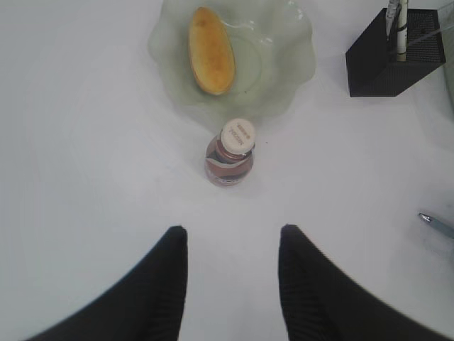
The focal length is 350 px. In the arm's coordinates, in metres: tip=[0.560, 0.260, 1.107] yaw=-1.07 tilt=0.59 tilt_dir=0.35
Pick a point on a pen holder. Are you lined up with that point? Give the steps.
Pen holder: pixel (386, 67)
Spot straight below the gripper: (202, 240)
Gap right in the image ≈ 0.216 m
Gap up in the image ≈ 0.208 m
Image right, in the arm's axes = (cos(yaw), sin(yaw)) = (cos(-1.07), sin(-1.07)) = (0.480, -0.877)
Image up, in the arm's axes = (-sin(yaw), cos(yaw)) = (0.877, 0.480)
Move = gap right × image right + gap up × image up = 0.216 × (0.480, -0.877) + 0.208 × (0.877, 0.480) = (0.286, -0.090) m
Goal = tip + move = (0.560, 0.260) + (0.286, -0.090) = (0.846, 0.170) m
Length of the move = √(0.286² + (-0.090)²) = 0.300 m
Lined up (within 0.02 m)? 0.300 ≥ 0.02, so no
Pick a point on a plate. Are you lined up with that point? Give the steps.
Plate: pixel (287, 64)
Spot straight below the gripper: (202, 240)
Gap right in the image ≈ 0.112 m
Gap up in the image ≈ 0.241 m
Image right, in the arm's axes = (cos(yaw), sin(yaw)) = (cos(-1.07), sin(-1.07)) = (0.480, -0.877)
Image up, in the arm's axes = (-sin(yaw), cos(yaw)) = (0.877, 0.480)
Move = gap right × image right + gap up × image up = 0.112 × (0.480, -0.877) + 0.241 × (0.877, 0.480) = (0.265, 0.017) m
Goal = tip + move = (0.560, 0.260) + (0.265, 0.017) = (0.825, 0.277) m
Length of the move = √(0.265² + 0.017²) = 0.266 m
Lined up (within 0.02 m)? 0.266 ≥ 0.02, so no
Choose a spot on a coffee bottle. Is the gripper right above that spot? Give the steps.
Coffee bottle: pixel (230, 150)
Spot straight below the gripper: (202, 240)
Gap right in the image ≈ 0.020 m
Gap up in the image ≈ 0.082 m
Image right, in the arm's axes = (cos(yaw), sin(yaw)) = (cos(-1.07), sin(-1.07)) = (0.480, -0.877)
Image up, in the arm's axes = (-sin(yaw), cos(yaw)) = (0.877, 0.480)
Move = gap right × image right + gap up × image up = 0.020 × (0.480, -0.877) + 0.082 × (0.877, 0.480) = (0.082, 0.022) m
Goal = tip + move = (0.560, 0.260) + (0.082, 0.022) = (0.642, 0.282) m
Length of the move = √(0.082² + 0.022²) = 0.085 m
Lined up (within 0.02 m)? 0.085 ≥ 0.02, so no
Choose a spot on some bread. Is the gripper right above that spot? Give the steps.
Bread: pixel (211, 50)
Spot straight below the gripper: (202, 240)
Gap right in the image ≈ 0.003 m
Gap up in the image ≈ 0.234 m
Image right, in the arm's axes = (cos(yaw), sin(yaw)) = (cos(-1.07), sin(-1.07)) = (0.480, -0.877)
Image up, in the arm's axes = (-sin(yaw), cos(yaw)) = (0.877, 0.480)
Move = gap right × image right + gap up × image up = 0.003 × (0.480, -0.877) + 0.234 × (0.877, 0.480) = (0.207, 0.110) m
Goal = tip + move = (0.560, 0.260) + (0.207, 0.110) = (0.767, 0.370) m
Length of the move = √(0.207² + 0.110²) = 0.234 m
Lined up (within 0.02 m)? 0.234 ≥ 0.02, so no
